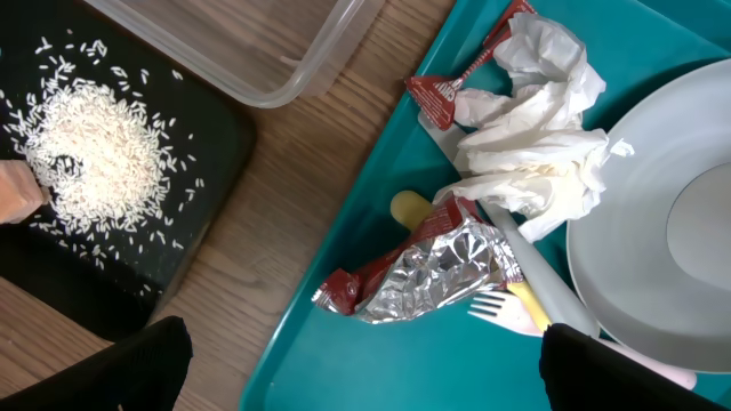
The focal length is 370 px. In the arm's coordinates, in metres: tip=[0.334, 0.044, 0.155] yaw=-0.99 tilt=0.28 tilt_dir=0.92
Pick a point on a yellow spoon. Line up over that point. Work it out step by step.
Yellow spoon: pixel (407, 208)
Where the gripper would land: (388, 214)
Gap right in the picture ≈ 0.012 m
Gap up in the picture ≈ 0.004 m
Picture right, in the arm's axes = (cos(yaw), sin(yaw)) = (cos(-0.99), sin(-0.99)) = (0.549, -0.836)
Picture up, in the arm's axes = (-sin(yaw), cos(yaw)) = (0.836, 0.549)
Move = gap right × picture right + gap up × picture up = 0.012 × (0.549, -0.836) + 0.004 × (0.836, 0.549) = (0.010, -0.008) m
Goal = tip + move = (0.334, 0.044) + (0.010, -0.008) = (0.344, 0.036) m
Distance to move = √(0.010² + (-0.008)²) = 0.013 m
Lined up to begin with (within 0.02 m)? 0.013 < 0.02, so yes
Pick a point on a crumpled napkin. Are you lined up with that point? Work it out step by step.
Crumpled napkin: pixel (537, 148)
Where the gripper would land: (388, 214)
Gap right in the picture ≈ 0.074 m
Gap up in the picture ≈ 0.045 m
Picture right, in the arm's axes = (cos(yaw), sin(yaw)) = (cos(-0.99), sin(-0.99)) = (0.549, -0.836)
Picture up, in the arm's axes = (-sin(yaw), cos(yaw)) = (0.836, 0.549)
Move = gap right × picture right + gap up × picture up = 0.074 × (0.549, -0.836) + 0.045 × (0.836, 0.549) = (0.078, -0.037) m
Goal = tip + move = (0.334, 0.044) + (0.078, -0.037) = (0.412, 0.007) m
Distance to move = √(0.078² + (-0.037)²) = 0.086 m
Lined up (within 0.02 m)? 0.086 ≥ 0.02, so no
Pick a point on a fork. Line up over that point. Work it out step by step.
Fork: pixel (496, 308)
Where the gripper would land: (388, 214)
Gap right in the picture ≈ 0.074 m
Gap up in the picture ≈ -0.063 m
Picture right, in the arm's axes = (cos(yaw), sin(yaw)) = (cos(-0.99), sin(-0.99)) = (0.549, -0.836)
Picture up, in the arm's axes = (-sin(yaw), cos(yaw)) = (0.836, 0.549)
Move = gap right × picture right + gap up × picture up = 0.074 × (0.549, -0.836) + (-0.063) × (0.836, 0.549) = (-0.012, -0.096) m
Goal = tip + move = (0.334, 0.044) + (-0.012, -0.096) = (0.322, -0.052) m
Distance to move = √((-0.012)² + (-0.096)²) = 0.097 m
Lined up to begin with (within 0.02 m)? 0.097 ≥ 0.02, so no
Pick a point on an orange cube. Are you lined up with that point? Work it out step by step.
Orange cube: pixel (17, 187)
Where the gripper would land: (388, 214)
Gap right in the picture ≈ -0.257 m
Gap up in the picture ≈ 0.015 m
Picture right, in the arm's axes = (cos(yaw), sin(yaw)) = (cos(-0.99), sin(-0.99)) = (0.549, -0.836)
Picture up, in the arm's axes = (-sin(yaw), cos(yaw)) = (0.836, 0.549)
Move = gap right × picture right + gap up × picture up = -0.257 × (0.549, -0.836) + 0.015 × (0.836, 0.549) = (-0.129, 0.223) m
Goal = tip + move = (0.334, 0.044) + (-0.129, 0.223) = (0.205, 0.267) m
Distance to move = √((-0.129)² + 0.223²) = 0.258 m
Lined up (within 0.02 m)? 0.258 ≥ 0.02, so no
